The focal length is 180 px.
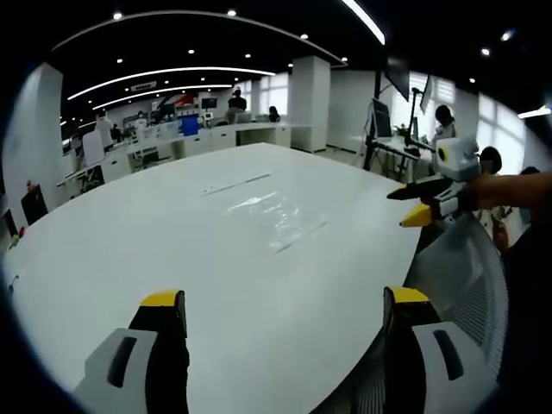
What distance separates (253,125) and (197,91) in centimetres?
427.2

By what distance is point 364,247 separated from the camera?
363mm

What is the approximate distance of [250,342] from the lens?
19.1cm

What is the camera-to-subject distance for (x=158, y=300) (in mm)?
75

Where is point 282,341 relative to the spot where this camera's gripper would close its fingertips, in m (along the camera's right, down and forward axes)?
(0.004, 0.126, 0.070)

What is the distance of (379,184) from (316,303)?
627mm

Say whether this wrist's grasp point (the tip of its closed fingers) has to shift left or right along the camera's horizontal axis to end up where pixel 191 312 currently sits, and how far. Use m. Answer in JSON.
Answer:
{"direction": "left", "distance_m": 0.133}

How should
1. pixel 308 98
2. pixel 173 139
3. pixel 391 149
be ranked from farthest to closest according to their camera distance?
pixel 308 98 > pixel 173 139 > pixel 391 149

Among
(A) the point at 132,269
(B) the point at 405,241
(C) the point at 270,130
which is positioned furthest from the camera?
(C) the point at 270,130

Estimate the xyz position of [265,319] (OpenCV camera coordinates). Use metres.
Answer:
(-0.023, 0.159, 0.225)

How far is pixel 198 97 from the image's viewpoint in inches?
212.69

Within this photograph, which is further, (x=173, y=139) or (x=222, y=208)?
(x=173, y=139)

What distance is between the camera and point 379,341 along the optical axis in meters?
0.192

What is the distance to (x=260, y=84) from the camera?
217.78 inches

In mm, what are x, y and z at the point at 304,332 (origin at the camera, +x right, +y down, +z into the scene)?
(32, 170, 207)

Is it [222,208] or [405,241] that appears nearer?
[405,241]

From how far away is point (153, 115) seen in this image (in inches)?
163.09

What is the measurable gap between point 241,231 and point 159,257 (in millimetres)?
193

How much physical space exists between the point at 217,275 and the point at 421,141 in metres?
1.911

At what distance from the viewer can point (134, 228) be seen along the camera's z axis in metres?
0.382

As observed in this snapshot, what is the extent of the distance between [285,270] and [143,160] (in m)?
4.534

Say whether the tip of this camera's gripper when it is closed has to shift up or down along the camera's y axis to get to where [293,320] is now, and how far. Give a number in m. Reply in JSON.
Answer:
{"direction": "down", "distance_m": 0.110}

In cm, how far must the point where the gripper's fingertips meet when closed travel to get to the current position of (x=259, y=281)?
18.1

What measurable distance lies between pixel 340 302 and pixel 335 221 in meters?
0.236

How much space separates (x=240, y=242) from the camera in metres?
0.370

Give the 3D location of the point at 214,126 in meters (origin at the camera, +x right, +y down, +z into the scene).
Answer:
(-1.450, -1.758, 3.498)

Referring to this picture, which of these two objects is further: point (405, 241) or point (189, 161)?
point (189, 161)
